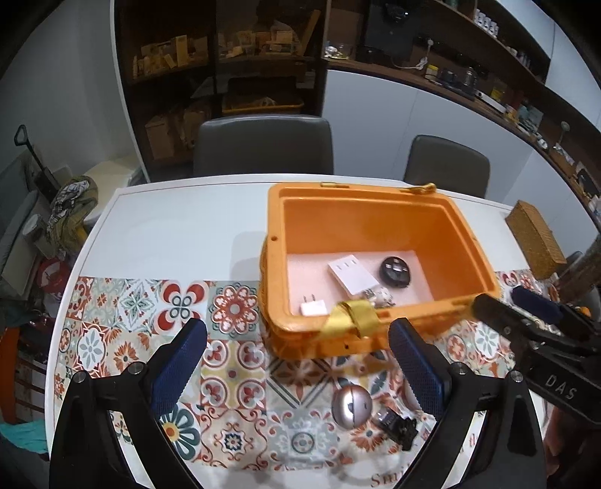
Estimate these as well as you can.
Find the depth of point (236, 431). (in cm) Digits only.
Answer: 23.1
Find the depth of point (387, 84). (in cm) Digits only.
Answer: 66.1
Find the depth of point (329, 79). (in cm) Digits only.
Answer: 64.8
